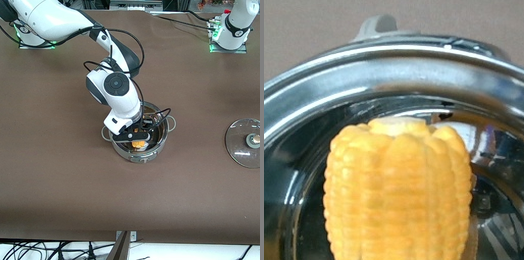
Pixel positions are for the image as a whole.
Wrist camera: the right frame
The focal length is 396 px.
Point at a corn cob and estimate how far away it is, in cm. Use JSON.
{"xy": [395, 226], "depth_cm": 11.9}
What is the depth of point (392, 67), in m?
0.150
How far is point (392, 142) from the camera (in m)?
0.121
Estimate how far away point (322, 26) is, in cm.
30.1
